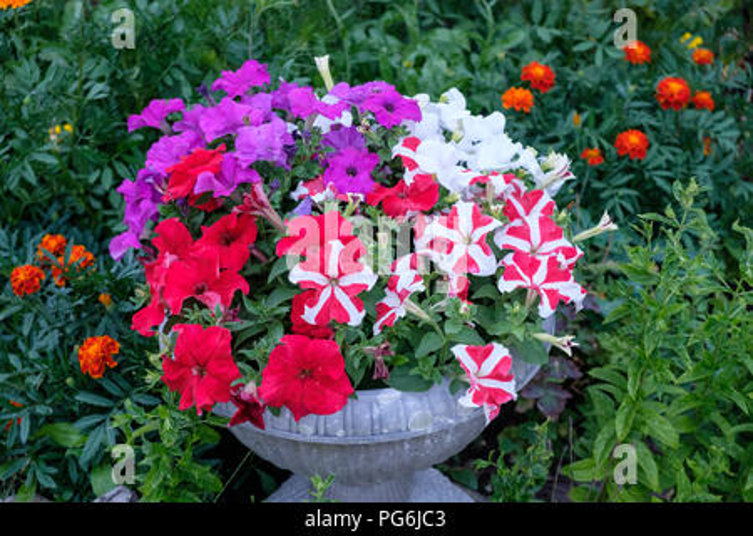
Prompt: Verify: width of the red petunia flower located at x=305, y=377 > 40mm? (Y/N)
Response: Y

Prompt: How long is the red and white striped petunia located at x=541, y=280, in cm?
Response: 7.7cm

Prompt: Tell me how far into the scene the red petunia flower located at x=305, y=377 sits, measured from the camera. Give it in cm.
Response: 93.5cm

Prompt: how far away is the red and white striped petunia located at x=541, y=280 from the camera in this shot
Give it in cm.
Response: 95.9cm

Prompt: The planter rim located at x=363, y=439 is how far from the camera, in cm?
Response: 97.3cm

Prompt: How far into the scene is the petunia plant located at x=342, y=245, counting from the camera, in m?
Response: 0.932m

